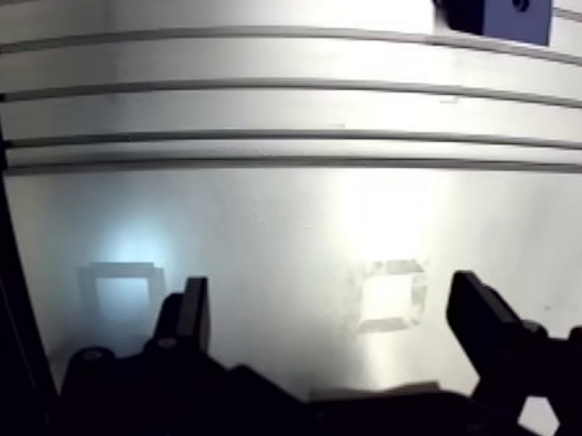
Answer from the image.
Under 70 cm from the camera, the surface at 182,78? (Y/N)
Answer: Y
